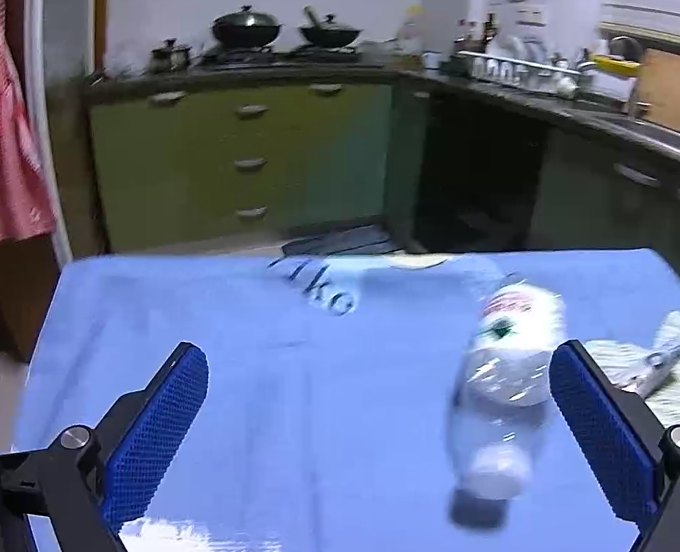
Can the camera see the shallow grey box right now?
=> No.
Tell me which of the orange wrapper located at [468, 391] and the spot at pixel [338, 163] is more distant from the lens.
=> This image doesn't seem to have an orange wrapper in it.
